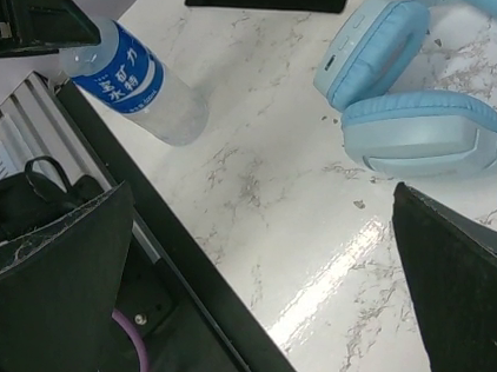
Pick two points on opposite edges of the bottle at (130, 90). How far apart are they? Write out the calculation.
Real span ≈ 6.0 cm
Edges: (115, 109), (158, 59)
Span in pixels = √((158 − 115)² + (109 − 59)²) = 66 px
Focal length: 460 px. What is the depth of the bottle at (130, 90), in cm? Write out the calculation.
Depth = focal length × real span ÷ span in pixels = 460 × 6.0 ÷ 66 = 41.8 cm
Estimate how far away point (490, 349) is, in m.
0.084
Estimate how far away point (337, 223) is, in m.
0.416
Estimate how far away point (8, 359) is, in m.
0.079
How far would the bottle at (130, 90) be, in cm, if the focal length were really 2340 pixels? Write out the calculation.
Depth = focal length × real span ÷ span in pixels = 2340 × 6.0 ÷ 66 = 212.7 cm
